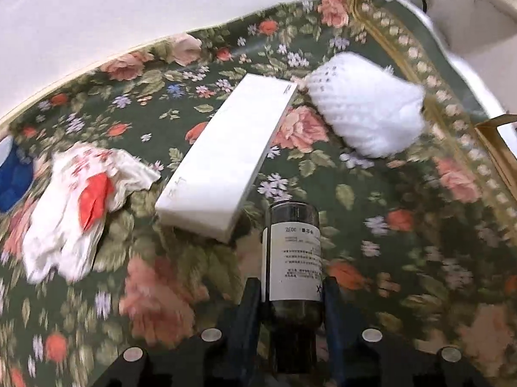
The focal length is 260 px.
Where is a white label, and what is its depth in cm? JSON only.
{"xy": [295, 242], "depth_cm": 11.1}
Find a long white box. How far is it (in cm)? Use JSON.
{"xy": [202, 198], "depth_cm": 14.5}
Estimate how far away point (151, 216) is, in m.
0.148
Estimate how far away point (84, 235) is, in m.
0.125
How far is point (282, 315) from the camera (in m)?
0.097
